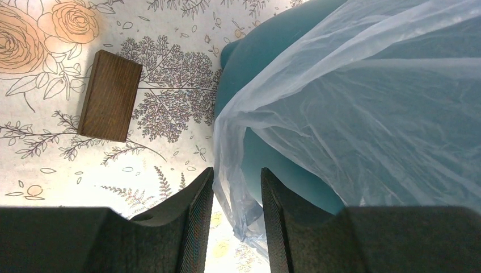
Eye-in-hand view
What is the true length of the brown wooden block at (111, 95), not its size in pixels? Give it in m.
0.059 m
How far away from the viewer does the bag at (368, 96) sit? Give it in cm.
11.7 cm
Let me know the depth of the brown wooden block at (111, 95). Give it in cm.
17.0 cm
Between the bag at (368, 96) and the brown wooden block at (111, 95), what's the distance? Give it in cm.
16.2 cm
